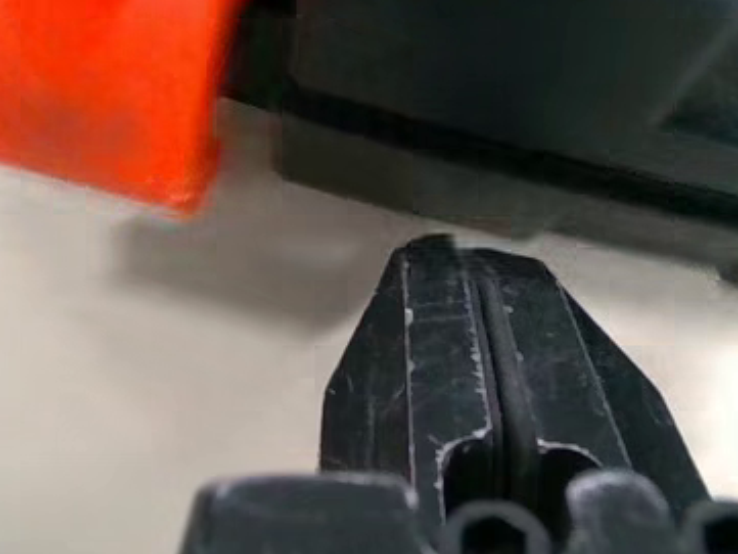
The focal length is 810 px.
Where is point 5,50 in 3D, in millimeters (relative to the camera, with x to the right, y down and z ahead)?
(-31, -19, 70)

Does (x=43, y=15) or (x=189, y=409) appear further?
(x=189, y=409)

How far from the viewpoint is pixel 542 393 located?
0.065 metres

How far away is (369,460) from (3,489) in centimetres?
5.8

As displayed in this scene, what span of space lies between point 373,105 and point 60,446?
57 millimetres

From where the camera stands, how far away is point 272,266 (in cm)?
11.3

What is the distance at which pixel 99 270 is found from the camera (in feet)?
0.359

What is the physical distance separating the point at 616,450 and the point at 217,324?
6.2cm

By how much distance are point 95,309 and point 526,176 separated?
58mm

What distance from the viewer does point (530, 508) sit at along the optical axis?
0.063 m

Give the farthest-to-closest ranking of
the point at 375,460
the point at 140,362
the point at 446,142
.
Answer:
the point at 140,362 → the point at 446,142 → the point at 375,460

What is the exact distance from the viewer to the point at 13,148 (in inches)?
3.03

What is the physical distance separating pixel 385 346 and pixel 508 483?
0.052 feet

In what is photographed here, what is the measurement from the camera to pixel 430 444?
62 millimetres

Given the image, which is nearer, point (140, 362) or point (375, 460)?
point (375, 460)

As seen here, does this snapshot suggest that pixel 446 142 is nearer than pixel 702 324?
Yes

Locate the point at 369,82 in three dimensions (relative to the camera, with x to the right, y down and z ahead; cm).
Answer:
(0.0, -1.9, 7.8)

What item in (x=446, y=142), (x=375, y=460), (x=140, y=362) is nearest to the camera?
(x=375, y=460)

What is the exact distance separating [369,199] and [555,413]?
0.056 m

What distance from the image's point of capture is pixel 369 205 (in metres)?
0.115

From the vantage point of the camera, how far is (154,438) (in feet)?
0.341

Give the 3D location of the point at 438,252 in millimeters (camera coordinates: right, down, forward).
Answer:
(7, -3, 86)

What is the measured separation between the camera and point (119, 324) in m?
0.108
